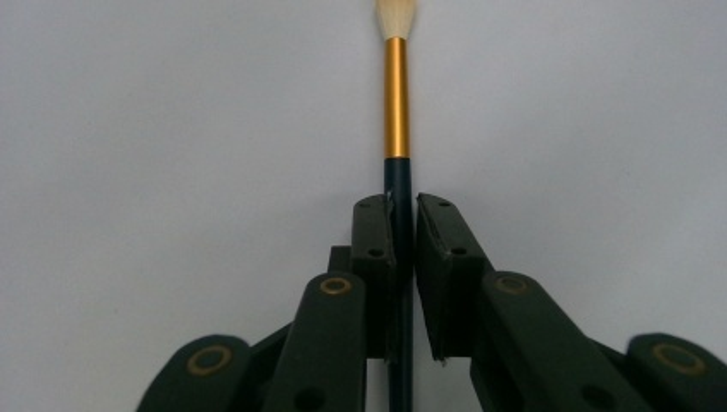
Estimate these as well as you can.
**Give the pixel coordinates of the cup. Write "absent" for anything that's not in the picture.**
absent

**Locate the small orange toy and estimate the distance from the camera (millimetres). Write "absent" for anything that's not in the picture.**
absent

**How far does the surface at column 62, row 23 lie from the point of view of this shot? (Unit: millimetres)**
115 mm.

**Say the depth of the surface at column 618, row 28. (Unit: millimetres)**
113 mm.

